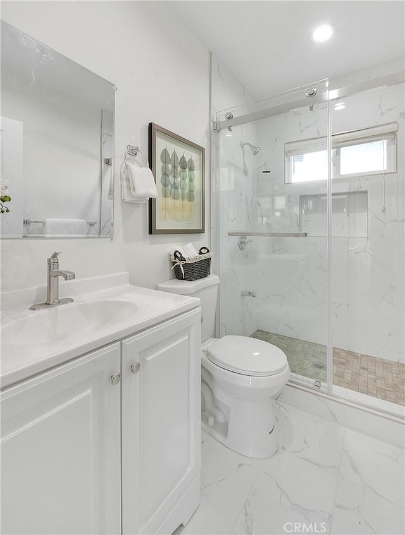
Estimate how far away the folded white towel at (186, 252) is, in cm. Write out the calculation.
Endpoints: (175, 249), (192, 243)
Physical span ~ 11.2 cm
Span in the image = sqrt((192 - 175)**2 + (249 - 243)**2) = 18 px
Focal length ~ 270 px
Depth = focal length * physical span / span in the image = 270 * 11.2 / 18 = 168.0 cm
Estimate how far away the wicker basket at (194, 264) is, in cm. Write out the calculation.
Endpoints: (170, 261), (211, 261)
Physical span ~ 23.8 cm
Span in the image = 211 - 170 = 41 px
Depth = focal length * physical span / span in the image = 270 * 23.8 / 41 = 156.7 cm
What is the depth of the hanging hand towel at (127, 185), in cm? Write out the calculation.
Endpoints: (122, 164), (144, 202)
Physical span ~ 21.5 cm
Span in the image = sqrt((144 - 122)**2 + (202 - 164)**2) = 44 px
Depth = focal length * physical span / span in the image = 270 * 21.5 / 44 = 131.9 cm
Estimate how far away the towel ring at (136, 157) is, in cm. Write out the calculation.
Endpoints: (124, 155), (148, 163)
Physical span ~ 12.8 cm
Span in the image = sqrt((148 - 124)**2 + (163 - 155)**2) = 25 px
Depth = focal length * physical span / span in the image = 270 * 12.8 / 25 = 138.2 cm
